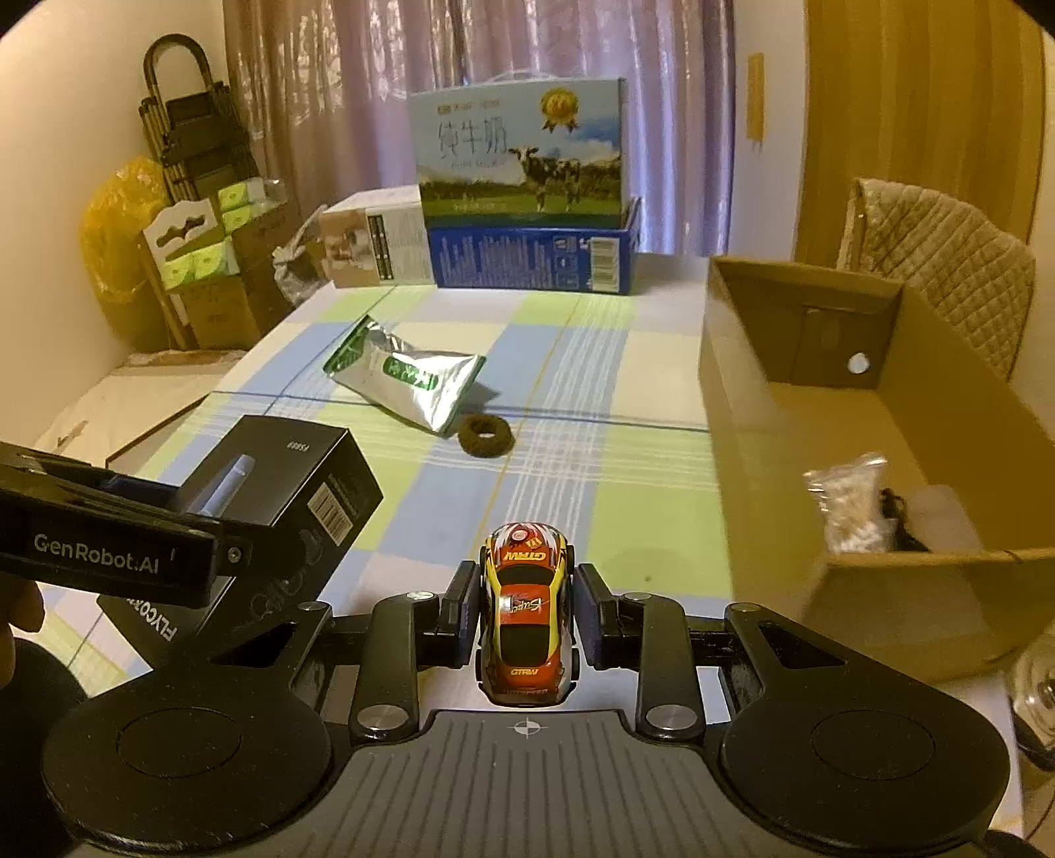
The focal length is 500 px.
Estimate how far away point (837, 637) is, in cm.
17.3
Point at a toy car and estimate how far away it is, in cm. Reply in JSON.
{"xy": [525, 657], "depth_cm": 11.8}
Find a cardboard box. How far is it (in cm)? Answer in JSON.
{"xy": [932, 600], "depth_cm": 14.9}
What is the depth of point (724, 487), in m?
0.33
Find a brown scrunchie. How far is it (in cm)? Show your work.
Pixel: (485, 436)
Opposite edges: (457, 435), (512, 435)
Span in the image = 512 - 457 = 55 px
Physical span: about 4.6 cm
Depth = focal length * physical span / span in the image = 500 * 4.6 / 55 = 41.8 cm
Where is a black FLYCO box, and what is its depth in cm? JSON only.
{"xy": [298, 478], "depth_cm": 17.6}
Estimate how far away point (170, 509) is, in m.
0.18
